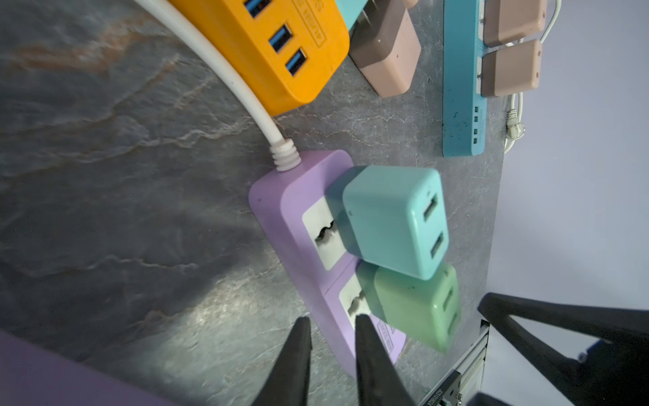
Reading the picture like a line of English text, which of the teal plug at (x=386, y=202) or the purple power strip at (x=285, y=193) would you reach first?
The purple power strip.
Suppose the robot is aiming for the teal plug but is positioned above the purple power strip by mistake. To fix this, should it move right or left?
Right.
